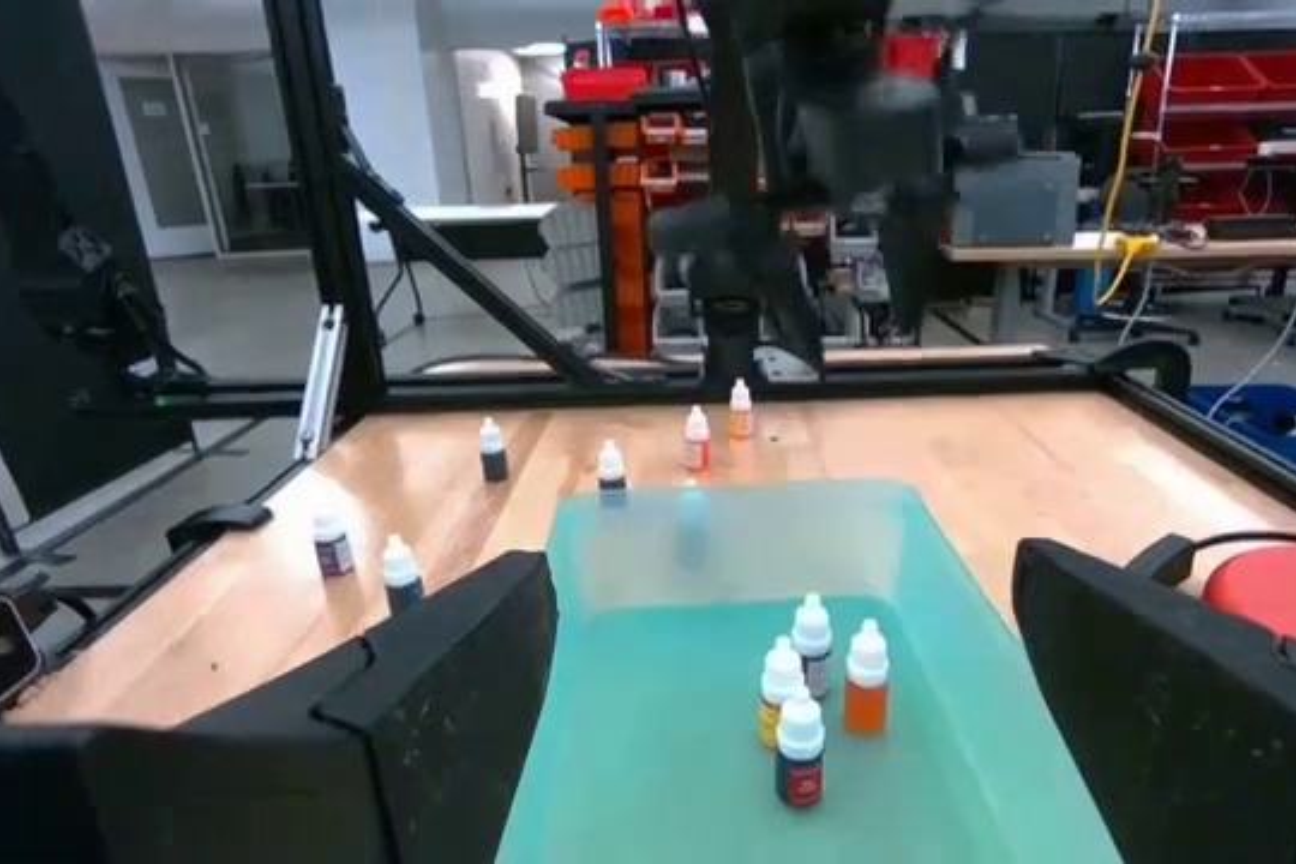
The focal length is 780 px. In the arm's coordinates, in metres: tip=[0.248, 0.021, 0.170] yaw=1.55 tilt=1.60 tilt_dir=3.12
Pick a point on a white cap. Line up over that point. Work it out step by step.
White cap: at (867, 644)
Spot straight below the gripper: below the image
Offset right in the image ≈ 0.047 m
Offset up in the image ≈ 0.178 m
Image right, in the arm's axes = (cos(yaw), sin(yaw)) = (cos(1.55), sin(1.55)) = (0.021, 1.000)
Image up, in the arm's axes = (-sin(yaw), cos(yaw)) = (-1.000, 0.021)
Move = offset right * image right + offset up * image up = 0.047 * (0.021, 1.000) + 0.178 * (-1.000, 0.021) = (-0.177, 0.051) m
New position = tip + move = (0.248, 0.021) + (-0.177, 0.051) = (0.071, 0.072) m
Distance to move = sqrt((-0.177)^2 + 0.051^2) = 0.184 m
Already lined up (within 0.02 m)? 0.184 >= 0.02, so no
